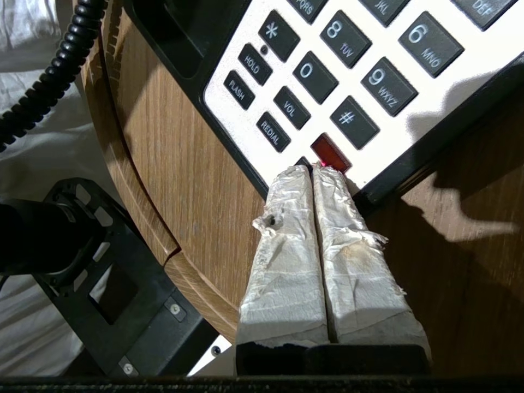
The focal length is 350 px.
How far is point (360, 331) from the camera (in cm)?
6.9
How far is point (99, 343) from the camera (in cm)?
42.5
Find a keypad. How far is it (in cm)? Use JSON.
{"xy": [277, 33], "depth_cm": 12.1}
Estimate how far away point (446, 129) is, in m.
0.097
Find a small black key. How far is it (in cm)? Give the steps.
Position in the image: (427, 41)
Opposite edges: (411, 25), (449, 63)
Span in the image = sqrt((449 - 411)^2 + (63 - 25)^2) = 54 px
Physical span: about 1.5 cm
Depth = focal length * physical span / span in the image = 350 * 1.5 / 54 = 9.7 cm
